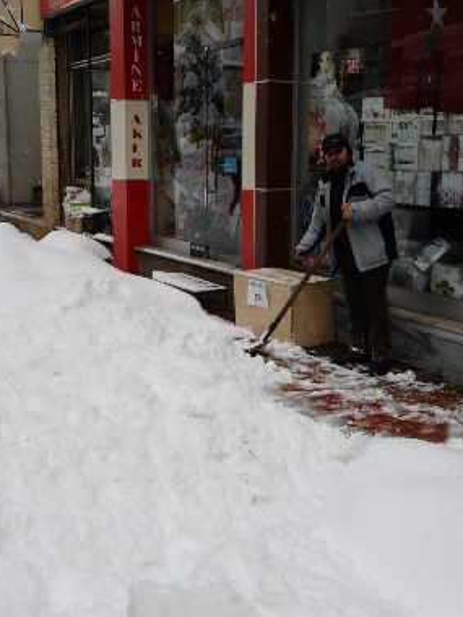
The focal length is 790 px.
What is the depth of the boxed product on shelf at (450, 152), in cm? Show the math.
Opposite edges: (450, 134), (449, 170)
Real size ≈ 30.7 cm
Apparent size = √((450 − 449)² + (170 − 134)²) = 36 px
Distance = focal length × real size / apparent size = 790 × 30.7 / 36 = 673.7 cm
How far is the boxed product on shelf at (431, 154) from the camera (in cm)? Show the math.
Opposite edges: (430, 136), (430, 171)
Real size ≈ 30.3 cm
Apparent size = 171 − 136 = 35 px
Distance = focal length × real size / apparent size = 790 × 30.3 / 35 = 683.9 cm
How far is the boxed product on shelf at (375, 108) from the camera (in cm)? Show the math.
Opposite edges: (361, 109), (389, 109)
Real size ≈ 26.5 cm
Apparent size = 389 − 361 = 28 px
Distance = focal length × real size / apparent size = 790 × 26.5 / 28 = 747.7 cm
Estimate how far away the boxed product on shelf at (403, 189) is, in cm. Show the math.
Opposite edges: (403, 170), (403, 204)
Real size ≈ 30.5 cm
Apparent size = 204 − 170 = 34 px
Distance = focal length × real size / apparent size = 790 × 30.5 / 34 = 708.7 cm
